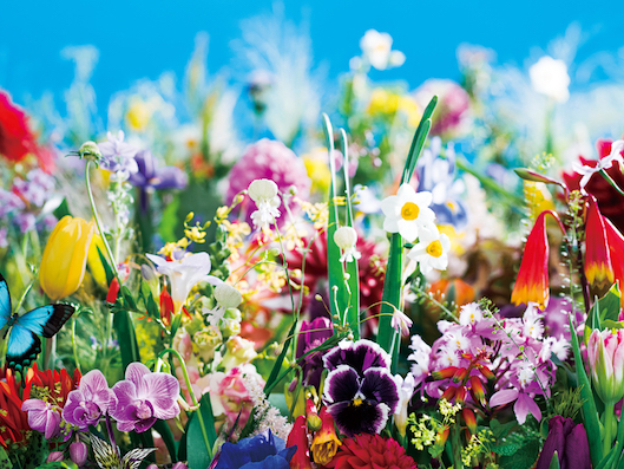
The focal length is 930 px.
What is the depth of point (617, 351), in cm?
64.2
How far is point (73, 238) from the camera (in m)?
0.713
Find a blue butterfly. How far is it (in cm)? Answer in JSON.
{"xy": [13, 321], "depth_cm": 67.8}
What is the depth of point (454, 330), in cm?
69.1
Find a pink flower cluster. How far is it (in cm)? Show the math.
Position in the image: (491, 359)
Edge pixels: (409, 359), (565, 358)
Span in pixels = sqrt((565 - 409)**2 + (359 - 358)**2) = 156 px
Real span ~ 11.5 cm
Depth = focal length * real span / span in pixels = 930 * 11.5 / 156 = 68.6 cm
